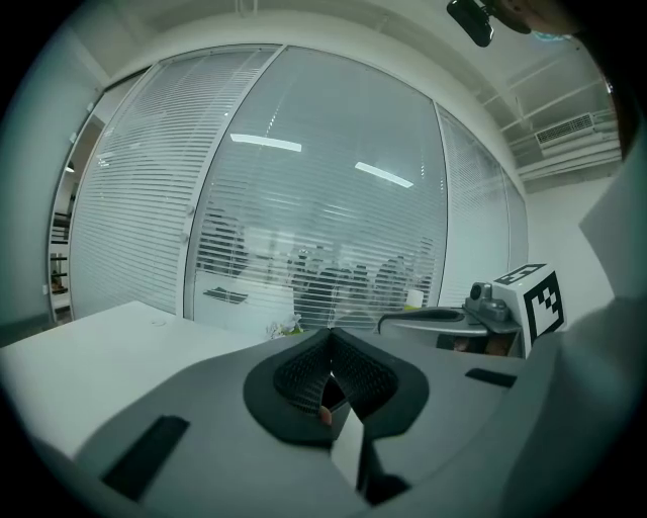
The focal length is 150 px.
For the log: distance between the point at <211, 255> and the point at <346, 229>?
Options: 472 mm | 1001 mm

472 mm

Does the gap between the lens and the point at <367, 272> exceed 1000 mm?
Options: Yes | No

No

does the camera sit more than 800 mm from the point at <285, 196>
Options: No | Yes

No

